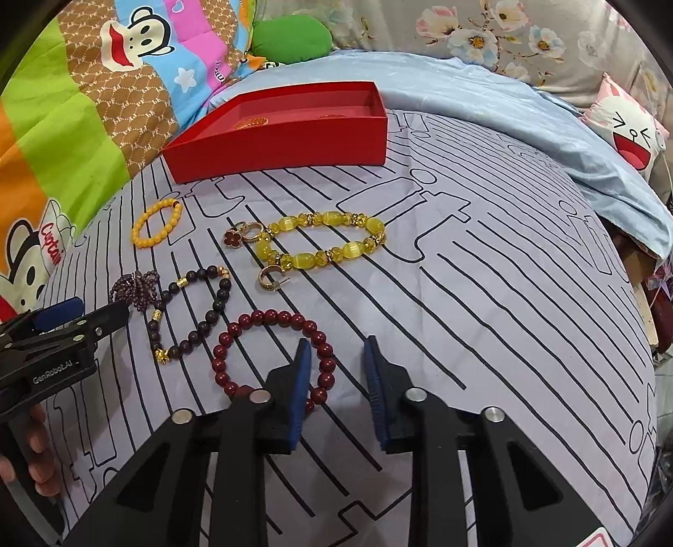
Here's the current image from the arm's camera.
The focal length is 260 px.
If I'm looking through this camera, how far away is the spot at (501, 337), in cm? 12.3 cm
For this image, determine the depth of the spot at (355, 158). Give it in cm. 22.7 cm
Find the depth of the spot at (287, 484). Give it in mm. 89 mm
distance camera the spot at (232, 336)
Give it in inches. 5.3 in
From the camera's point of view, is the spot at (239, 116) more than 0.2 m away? yes
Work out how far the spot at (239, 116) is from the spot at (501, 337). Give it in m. 0.491 m
